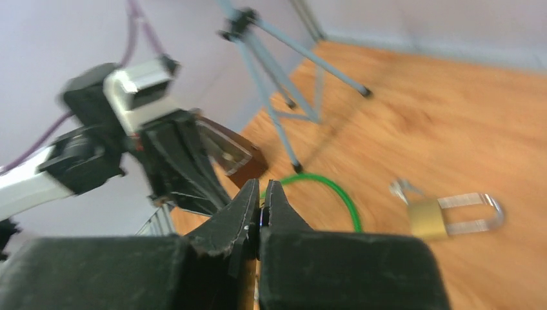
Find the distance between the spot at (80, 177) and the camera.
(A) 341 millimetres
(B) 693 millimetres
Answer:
A
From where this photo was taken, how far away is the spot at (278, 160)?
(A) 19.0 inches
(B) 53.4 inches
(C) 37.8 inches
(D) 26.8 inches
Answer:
D
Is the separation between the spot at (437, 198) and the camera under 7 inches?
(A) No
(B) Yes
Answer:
A
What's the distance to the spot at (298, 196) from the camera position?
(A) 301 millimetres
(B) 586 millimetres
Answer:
B
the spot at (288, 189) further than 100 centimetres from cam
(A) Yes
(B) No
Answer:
B
